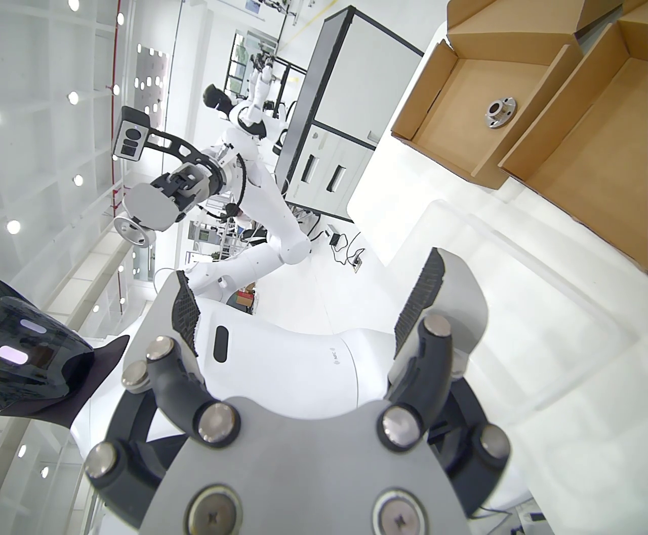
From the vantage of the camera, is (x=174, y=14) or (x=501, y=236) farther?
(x=174, y=14)

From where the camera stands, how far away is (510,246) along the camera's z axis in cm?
36.2

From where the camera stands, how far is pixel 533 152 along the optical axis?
0.321 m

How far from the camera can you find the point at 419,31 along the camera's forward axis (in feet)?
5.605

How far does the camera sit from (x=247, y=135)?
1.482ft

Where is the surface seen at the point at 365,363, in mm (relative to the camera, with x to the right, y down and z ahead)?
(111, 207, 481)

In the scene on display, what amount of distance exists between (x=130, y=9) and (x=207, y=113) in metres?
1.732

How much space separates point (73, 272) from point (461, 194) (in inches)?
215.72

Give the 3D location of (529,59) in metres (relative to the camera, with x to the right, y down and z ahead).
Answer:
(0.376, -0.341, 0.357)

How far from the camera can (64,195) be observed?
139.52 inches

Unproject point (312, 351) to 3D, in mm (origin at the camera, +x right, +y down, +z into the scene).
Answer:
(4, 180, 475)

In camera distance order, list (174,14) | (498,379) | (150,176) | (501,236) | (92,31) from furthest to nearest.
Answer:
(150,176) > (174,14) > (92,31) > (501,236) > (498,379)

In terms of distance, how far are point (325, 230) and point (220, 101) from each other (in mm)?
1511

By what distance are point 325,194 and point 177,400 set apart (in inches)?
44.85

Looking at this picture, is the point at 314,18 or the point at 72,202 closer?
the point at 314,18

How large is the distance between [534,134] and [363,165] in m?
0.828

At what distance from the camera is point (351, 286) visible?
7.178 ft

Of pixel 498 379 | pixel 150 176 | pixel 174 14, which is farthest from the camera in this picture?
pixel 150 176

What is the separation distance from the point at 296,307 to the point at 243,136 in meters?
2.976

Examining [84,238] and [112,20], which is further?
[84,238]

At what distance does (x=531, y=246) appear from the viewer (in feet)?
1.103

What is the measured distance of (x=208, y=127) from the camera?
4.337m

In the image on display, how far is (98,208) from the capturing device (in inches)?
169.01
